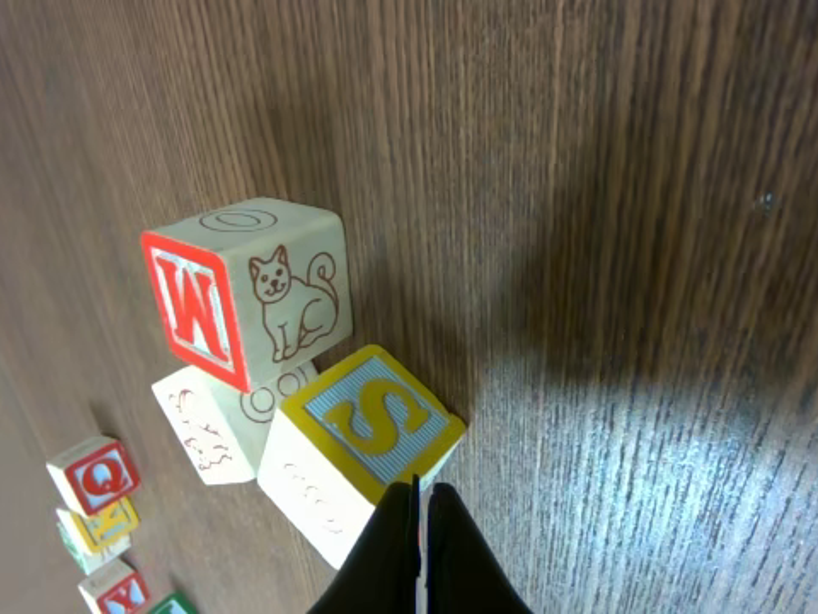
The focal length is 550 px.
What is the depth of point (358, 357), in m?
0.12
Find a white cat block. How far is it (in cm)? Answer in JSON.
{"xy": [217, 415], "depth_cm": 12.5}
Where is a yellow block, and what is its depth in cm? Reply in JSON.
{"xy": [372, 418], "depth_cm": 11.2}
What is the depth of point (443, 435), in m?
0.12
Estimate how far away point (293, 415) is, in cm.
10.6
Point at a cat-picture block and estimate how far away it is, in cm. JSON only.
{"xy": [247, 263], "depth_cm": 10.1}
